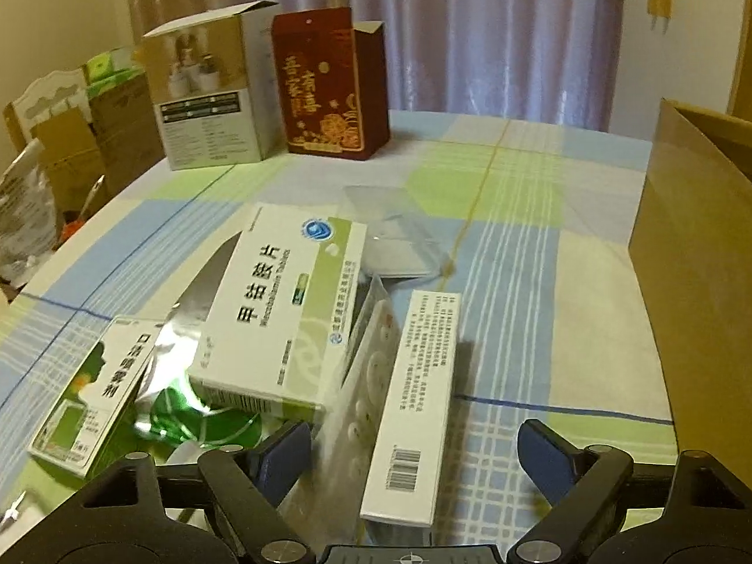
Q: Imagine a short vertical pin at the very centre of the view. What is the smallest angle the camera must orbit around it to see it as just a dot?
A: 51 deg.
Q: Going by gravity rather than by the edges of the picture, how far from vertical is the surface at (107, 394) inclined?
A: 87 deg.
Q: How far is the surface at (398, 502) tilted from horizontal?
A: 1 deg.
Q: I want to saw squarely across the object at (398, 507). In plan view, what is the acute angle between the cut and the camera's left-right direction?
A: 16 deg.
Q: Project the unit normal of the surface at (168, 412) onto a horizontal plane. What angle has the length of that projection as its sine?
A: 31 deg.
